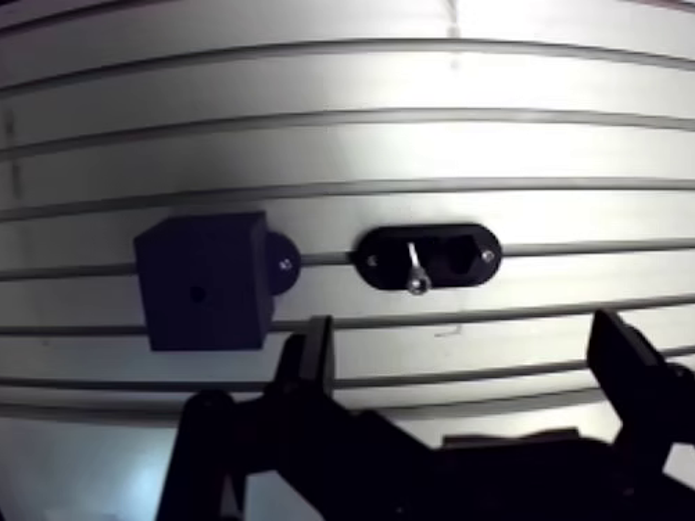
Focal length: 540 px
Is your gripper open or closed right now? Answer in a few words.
It is open.
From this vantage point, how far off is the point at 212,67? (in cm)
approximately 34.7cm
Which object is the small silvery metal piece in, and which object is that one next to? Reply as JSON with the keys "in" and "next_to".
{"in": "black rounded holder", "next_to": "dark purple box-shaped fixture"}
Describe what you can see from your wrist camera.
I see a pale, slatted metallic surface with a dark purple box-shaped fixture and a black rounded holder attached to it. A small silvery metal piece sits in the black holder. The dark fingers of my gripper are visible along the bottom of the view.
